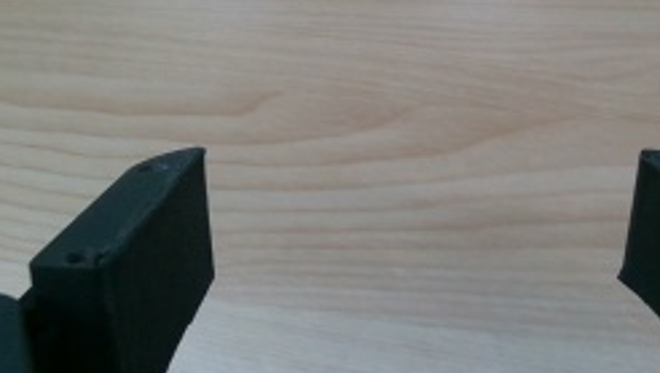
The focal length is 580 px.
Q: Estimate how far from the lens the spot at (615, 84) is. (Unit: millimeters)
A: 210
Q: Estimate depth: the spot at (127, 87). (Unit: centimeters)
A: 23.2
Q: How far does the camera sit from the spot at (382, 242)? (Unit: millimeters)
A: 177
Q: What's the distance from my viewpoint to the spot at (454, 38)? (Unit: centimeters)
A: 23.4
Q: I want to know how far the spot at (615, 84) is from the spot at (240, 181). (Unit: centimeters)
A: 14.3
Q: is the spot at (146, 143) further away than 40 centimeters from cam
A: No
